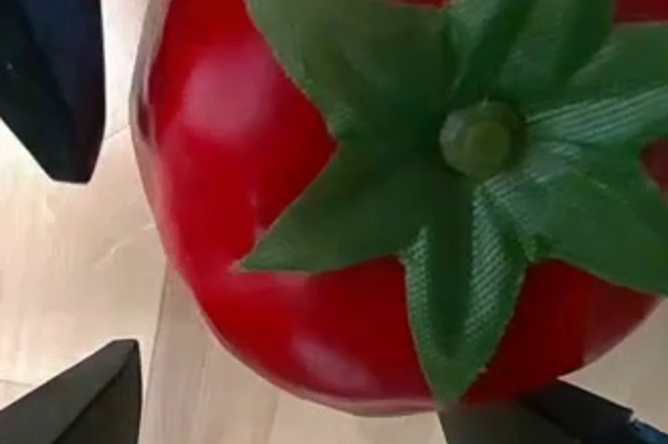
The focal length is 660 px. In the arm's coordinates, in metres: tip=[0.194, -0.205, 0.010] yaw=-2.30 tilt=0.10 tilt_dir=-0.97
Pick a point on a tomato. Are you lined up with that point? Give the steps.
Tomato: pixel (442, 124)
Spot straight below the gripper: (297, 332)
Gap right in the image ~ 0.008 m
Gap up in the image ~ 0.042 m
Image right, in the arm's axes = (cos(yaw), sin(yaw)) = (cos(-2.30), sin(-2.30)) = (-0.666, -0.746)
Image up, in the arm's axes = (-sin(yaw), cos(yaw)) = (0.746, -0.666)
Move = gap right * image right + gap up * image up = 0.008 * (-0.666, -0.746) + 0.042 * (0.746, -0.666) = (0.026, -0.034) m
New position = tip + move = (0.194, -0.205) + (0.026, -0.034) = (0.220, -0.239) m
Distance to move = sqrt(0.026**2 + (-0.034)**2) = 0.043 m
Lined up (within 0.02 m)? 0.043 >= 0.02, so no
